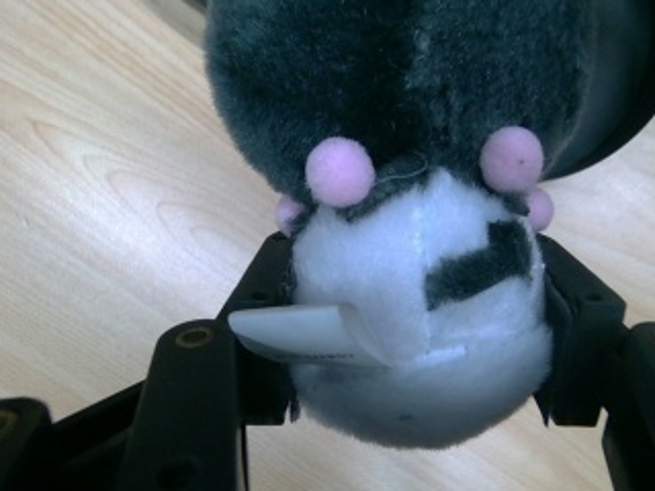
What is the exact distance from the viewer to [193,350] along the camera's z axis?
6.9cm

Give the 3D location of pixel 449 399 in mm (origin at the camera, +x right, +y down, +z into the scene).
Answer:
(17, 22, 62)

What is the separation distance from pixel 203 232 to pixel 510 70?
194mm

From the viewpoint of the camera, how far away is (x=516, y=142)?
63mm

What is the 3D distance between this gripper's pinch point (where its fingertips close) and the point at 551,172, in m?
0.126

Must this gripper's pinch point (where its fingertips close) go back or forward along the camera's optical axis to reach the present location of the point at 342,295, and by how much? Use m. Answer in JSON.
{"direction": "back", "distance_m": 0.042}

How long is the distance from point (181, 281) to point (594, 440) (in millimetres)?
234

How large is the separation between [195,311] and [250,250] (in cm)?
4.3

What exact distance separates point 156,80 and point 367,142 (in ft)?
0.657

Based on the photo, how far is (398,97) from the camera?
66mm

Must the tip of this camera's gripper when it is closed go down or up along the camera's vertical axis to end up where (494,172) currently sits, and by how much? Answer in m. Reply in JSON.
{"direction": "up", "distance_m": 0.017}

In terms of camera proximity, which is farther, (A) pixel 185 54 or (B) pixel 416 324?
(A) pixel 185 54

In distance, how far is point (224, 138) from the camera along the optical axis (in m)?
0.232

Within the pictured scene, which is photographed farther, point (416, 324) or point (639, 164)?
point (639, 164)

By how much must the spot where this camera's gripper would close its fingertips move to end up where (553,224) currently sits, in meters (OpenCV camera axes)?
(0.097, -0.018, 0.109)

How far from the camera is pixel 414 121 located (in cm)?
6.6

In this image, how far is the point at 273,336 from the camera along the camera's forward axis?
0.224 feet

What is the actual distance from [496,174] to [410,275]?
0.81 inches

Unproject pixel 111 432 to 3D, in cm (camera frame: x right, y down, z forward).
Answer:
(-3.2, 2.8, 6.9)

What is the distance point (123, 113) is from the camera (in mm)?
235

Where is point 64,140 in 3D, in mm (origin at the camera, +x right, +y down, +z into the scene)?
(-133, -54, 239)

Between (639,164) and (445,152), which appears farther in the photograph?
(639,164)

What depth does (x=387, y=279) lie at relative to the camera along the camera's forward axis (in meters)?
0.063

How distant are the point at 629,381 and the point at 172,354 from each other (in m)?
0.068

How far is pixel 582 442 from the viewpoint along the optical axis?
225 mm
